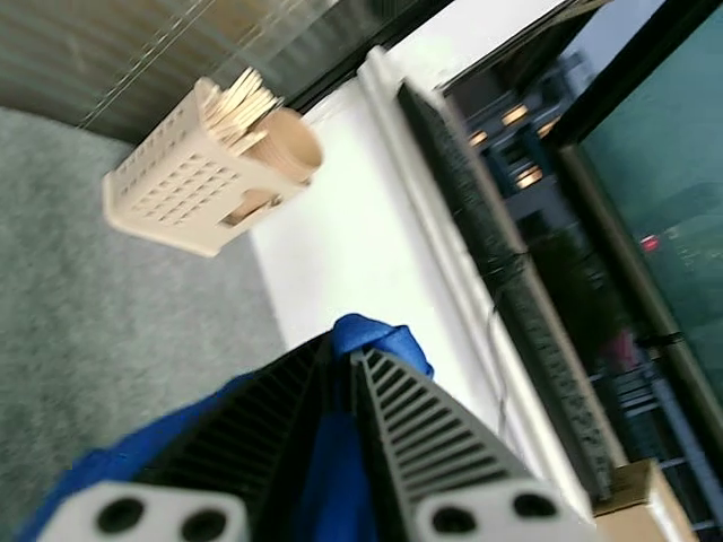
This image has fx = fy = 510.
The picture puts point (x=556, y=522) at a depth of 7.0 cm.
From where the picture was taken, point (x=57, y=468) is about 39.6 cm away.
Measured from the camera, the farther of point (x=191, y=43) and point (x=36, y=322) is point (x=191, y=43).
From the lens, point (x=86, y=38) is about 53.4 cm away.
